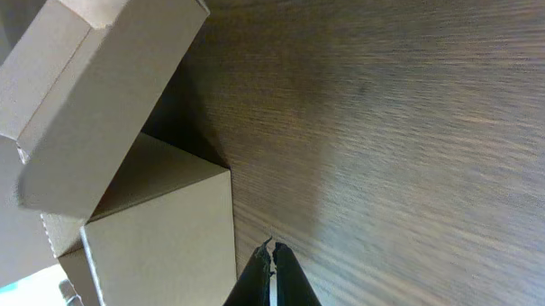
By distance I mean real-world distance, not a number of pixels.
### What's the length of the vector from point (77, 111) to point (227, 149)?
Somewhere around 10.2 cm.

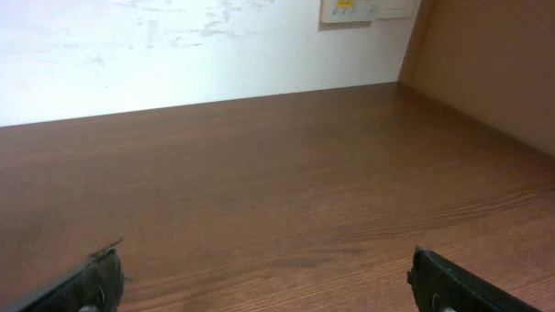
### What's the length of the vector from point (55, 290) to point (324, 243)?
Somewhere around 26.7 cm.

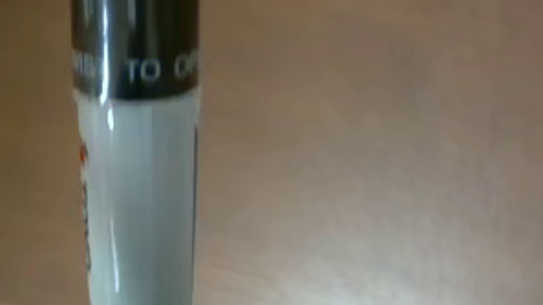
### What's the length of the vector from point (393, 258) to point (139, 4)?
Somewhere around 18.7 cm.

